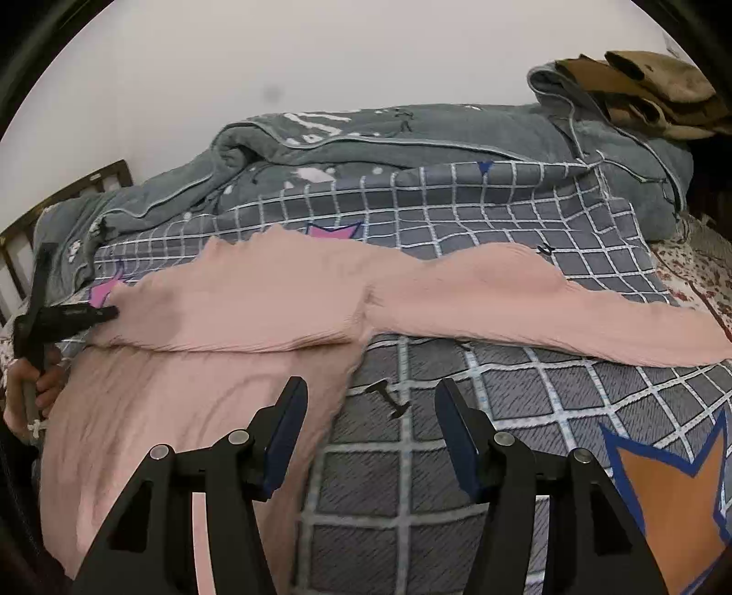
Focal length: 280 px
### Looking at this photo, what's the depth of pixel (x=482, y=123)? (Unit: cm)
~36.8 cm

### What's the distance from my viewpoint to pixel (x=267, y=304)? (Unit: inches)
~9.7 in

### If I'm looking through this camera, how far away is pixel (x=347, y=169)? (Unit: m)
~0.397 m

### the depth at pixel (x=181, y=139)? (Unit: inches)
~28.1 in

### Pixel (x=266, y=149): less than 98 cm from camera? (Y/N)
Y

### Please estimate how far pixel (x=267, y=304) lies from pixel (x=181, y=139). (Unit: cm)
~98.4 cm

